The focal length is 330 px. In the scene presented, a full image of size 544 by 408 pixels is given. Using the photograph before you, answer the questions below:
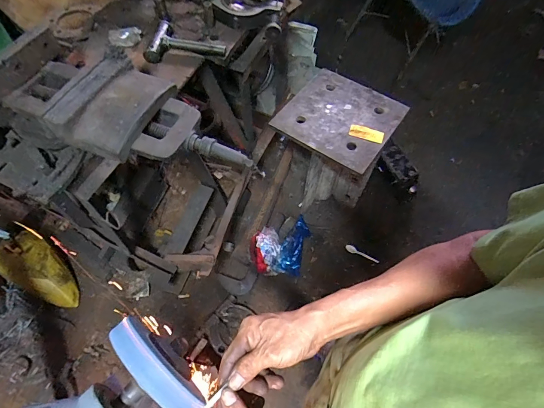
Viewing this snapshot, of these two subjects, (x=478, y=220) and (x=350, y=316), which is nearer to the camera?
(x=350, y=316)

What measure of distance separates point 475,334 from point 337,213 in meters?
1.276

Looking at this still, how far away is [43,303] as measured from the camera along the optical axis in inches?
48.81

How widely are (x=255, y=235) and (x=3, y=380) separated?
1007 millimetres

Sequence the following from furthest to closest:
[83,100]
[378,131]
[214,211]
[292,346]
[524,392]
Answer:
[214,211]
[378,131]
[83,100]
[292,346]
[524,392]

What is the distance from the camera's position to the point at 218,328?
4.063 feet

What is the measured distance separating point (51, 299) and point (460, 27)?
94.04 inches

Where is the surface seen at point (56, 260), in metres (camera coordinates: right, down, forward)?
(-0.837, 0.221, 1.282)

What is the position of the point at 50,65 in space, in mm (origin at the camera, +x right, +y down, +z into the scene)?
(-572, -358, 857)

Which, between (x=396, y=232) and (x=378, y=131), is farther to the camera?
(x=396, y=232)

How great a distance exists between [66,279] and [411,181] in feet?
4.664

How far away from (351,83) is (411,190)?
545 millimetres

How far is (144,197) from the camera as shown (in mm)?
1471

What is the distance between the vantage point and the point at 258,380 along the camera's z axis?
371mm

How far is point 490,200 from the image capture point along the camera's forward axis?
1608 millimetres

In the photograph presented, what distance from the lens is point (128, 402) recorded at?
1.097ft

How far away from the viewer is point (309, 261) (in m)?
1.400

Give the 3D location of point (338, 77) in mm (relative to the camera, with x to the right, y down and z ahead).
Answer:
(246, -470, 1221)

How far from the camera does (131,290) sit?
1.299 meters

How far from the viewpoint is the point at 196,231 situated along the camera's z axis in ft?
4.638

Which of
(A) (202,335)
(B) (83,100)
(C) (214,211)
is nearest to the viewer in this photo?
(B) (83,100)

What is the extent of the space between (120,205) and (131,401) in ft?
3.962

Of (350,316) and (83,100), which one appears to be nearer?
(350,316)
